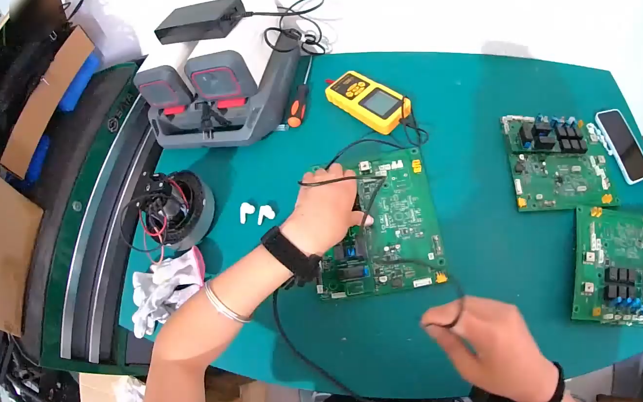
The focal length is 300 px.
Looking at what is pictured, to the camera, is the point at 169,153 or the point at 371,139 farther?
the point at 169,153

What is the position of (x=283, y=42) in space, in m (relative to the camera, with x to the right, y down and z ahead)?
(-0.078, -0.285, 0.494)

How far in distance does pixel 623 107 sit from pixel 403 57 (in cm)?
49.4

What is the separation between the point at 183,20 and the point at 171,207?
30.7cm

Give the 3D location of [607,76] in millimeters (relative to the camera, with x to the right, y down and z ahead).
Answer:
(614, -262, 385)

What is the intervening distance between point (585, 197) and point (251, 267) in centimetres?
46.9

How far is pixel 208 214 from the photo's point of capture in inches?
17.74

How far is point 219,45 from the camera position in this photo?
393 mm

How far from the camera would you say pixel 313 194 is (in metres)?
0.327

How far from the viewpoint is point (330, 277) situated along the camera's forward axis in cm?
38.3

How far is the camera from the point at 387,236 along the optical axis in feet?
1.293

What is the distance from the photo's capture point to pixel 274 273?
0.924 feet

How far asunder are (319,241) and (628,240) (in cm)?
44.4

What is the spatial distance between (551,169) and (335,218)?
34.2 centimetres

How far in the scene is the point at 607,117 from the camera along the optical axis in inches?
15.99

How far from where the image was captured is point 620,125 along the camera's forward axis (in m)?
0.398

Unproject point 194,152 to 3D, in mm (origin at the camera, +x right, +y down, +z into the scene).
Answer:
(-248, -87, 542)

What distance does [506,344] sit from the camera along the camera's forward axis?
18.0 cm

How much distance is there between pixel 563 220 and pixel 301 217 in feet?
1.180
